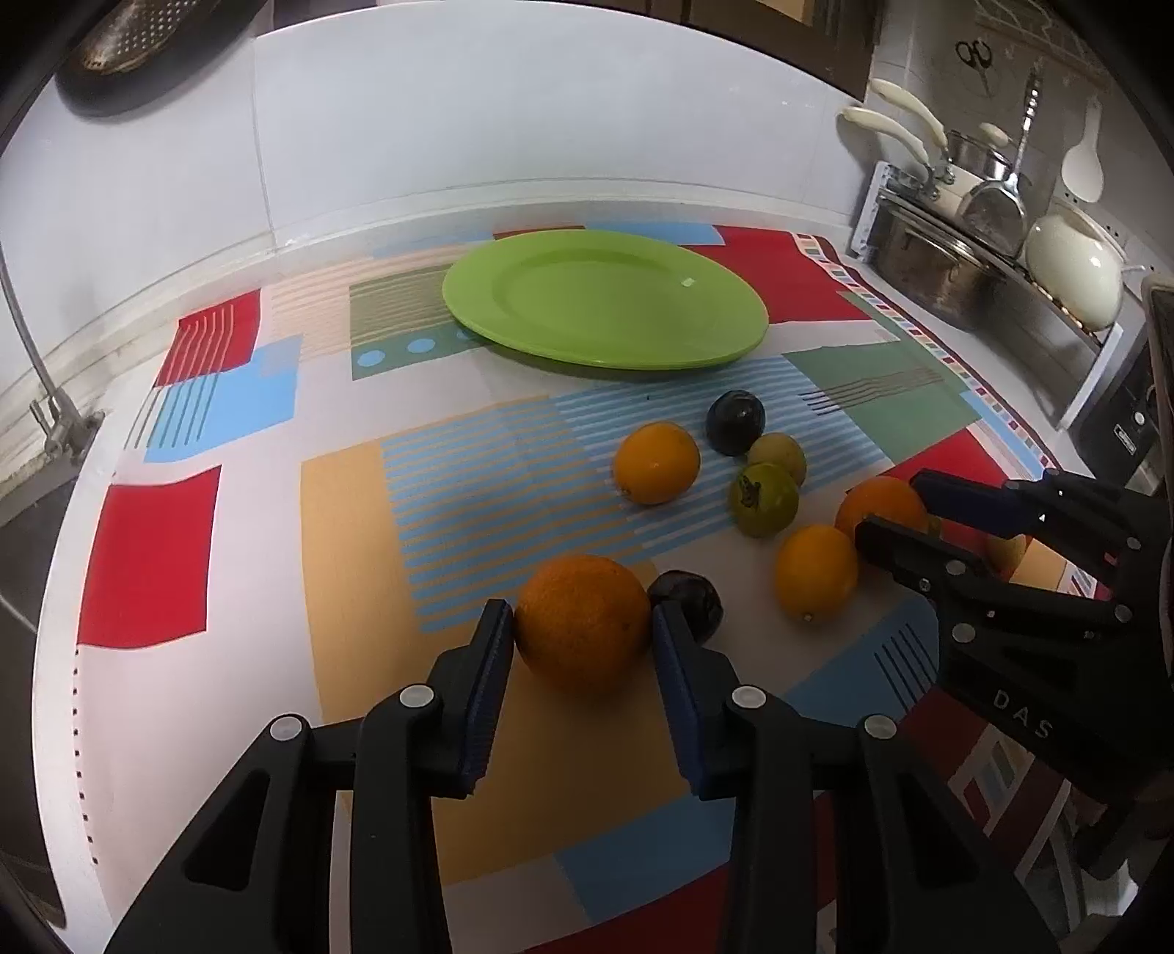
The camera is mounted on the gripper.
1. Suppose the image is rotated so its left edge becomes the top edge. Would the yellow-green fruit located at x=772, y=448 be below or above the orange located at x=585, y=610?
below
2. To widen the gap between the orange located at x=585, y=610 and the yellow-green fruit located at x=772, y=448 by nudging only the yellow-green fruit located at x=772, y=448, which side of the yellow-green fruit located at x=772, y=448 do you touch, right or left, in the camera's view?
left
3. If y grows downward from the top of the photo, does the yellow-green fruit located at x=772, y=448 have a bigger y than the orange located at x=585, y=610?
no
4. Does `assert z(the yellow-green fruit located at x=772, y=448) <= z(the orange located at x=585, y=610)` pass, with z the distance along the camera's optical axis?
no
